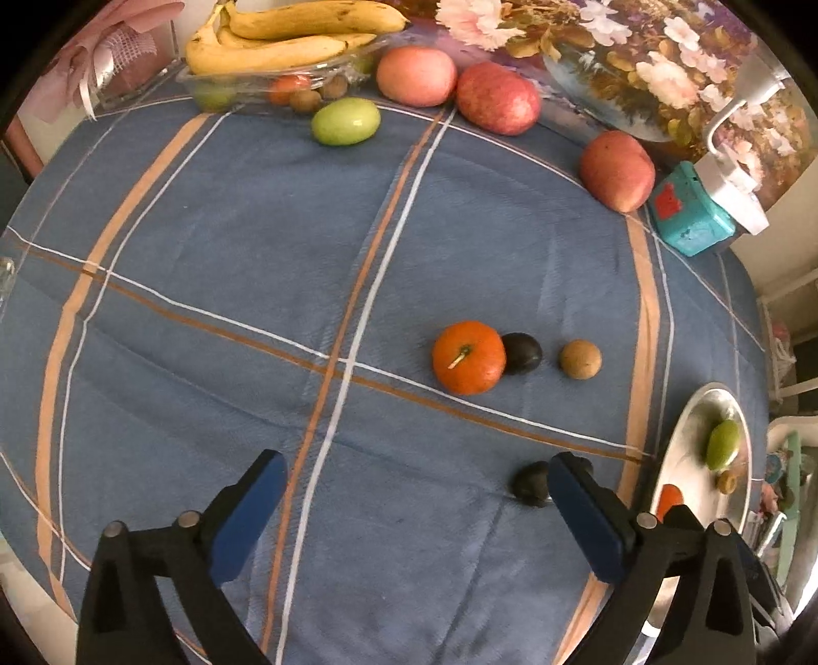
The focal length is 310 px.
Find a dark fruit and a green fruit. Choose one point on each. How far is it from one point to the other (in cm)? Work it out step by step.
Dark fruit: pixel (524, 352), depth ≈ 15.7 cm
Green fruit: pixel (347, 120), depth ≈ 16.9 cm
Difference in the image plane ≈ 19.2 cm
Depth difference = 16.9 - 15.7 = 1.2 cm
Total distance = √(difference in the image plane² + depth difference²) = √(19.2² + 1.2²) = 19.2 cm
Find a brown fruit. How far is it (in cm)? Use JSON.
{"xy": [581, 358], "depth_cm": 16.5}
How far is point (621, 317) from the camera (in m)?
0.194
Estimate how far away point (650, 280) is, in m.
0.210
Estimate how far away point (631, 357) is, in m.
0.190
